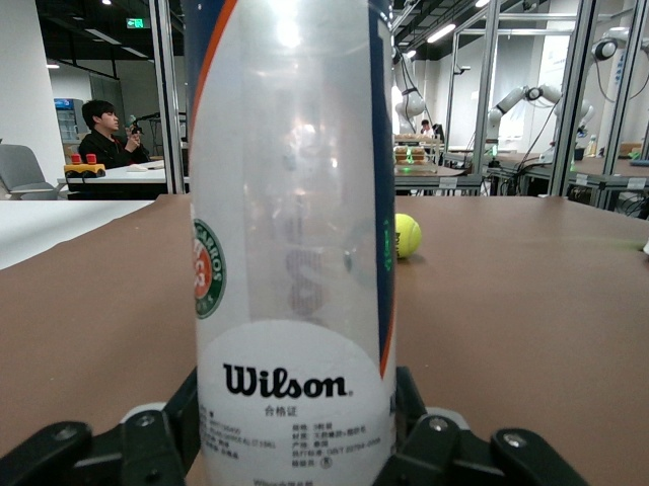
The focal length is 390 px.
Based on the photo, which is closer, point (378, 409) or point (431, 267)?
point (378, 409)

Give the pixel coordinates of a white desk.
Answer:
(132, 175)

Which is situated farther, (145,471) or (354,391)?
(354,391)

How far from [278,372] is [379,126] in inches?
2.96

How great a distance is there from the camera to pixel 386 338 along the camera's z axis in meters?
0.119

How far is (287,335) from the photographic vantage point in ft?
0.352

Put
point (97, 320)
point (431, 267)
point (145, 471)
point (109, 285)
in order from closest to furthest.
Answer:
1. point (145, 471)
2. point (97, 320)
3. point (109, 285)
4. point (431, 267)

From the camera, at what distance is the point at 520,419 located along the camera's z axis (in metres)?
0.263

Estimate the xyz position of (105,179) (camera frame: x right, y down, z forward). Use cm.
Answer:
(-96.9, -29.7, 170.7)

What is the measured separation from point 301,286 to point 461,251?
585 mm

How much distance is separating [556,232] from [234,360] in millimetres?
819

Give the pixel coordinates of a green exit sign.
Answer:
[134,22]

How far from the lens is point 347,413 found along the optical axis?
111mm

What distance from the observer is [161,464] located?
0.087m

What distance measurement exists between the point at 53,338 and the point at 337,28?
1.283ft

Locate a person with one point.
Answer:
(104, 136)

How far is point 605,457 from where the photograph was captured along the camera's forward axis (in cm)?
23.3

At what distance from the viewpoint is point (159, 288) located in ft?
1.591

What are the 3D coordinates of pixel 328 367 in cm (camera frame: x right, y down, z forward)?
(0.0, 3.3, 10.9)

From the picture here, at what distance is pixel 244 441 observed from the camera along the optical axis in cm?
11.0
